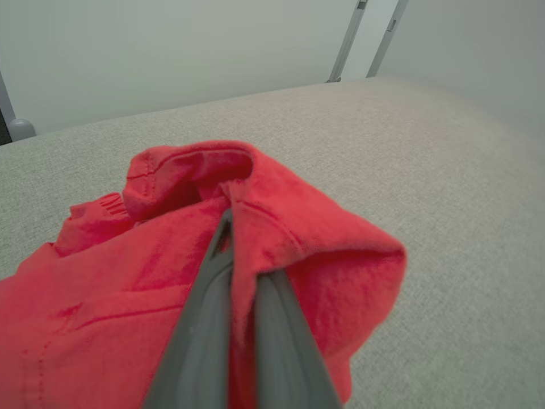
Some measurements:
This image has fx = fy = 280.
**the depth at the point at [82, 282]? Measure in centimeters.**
8.8

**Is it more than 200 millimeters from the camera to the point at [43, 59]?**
Yes

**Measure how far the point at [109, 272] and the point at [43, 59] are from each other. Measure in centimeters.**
54.1

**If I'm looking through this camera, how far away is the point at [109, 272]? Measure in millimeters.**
90

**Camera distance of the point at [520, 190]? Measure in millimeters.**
366

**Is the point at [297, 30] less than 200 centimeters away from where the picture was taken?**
Yes

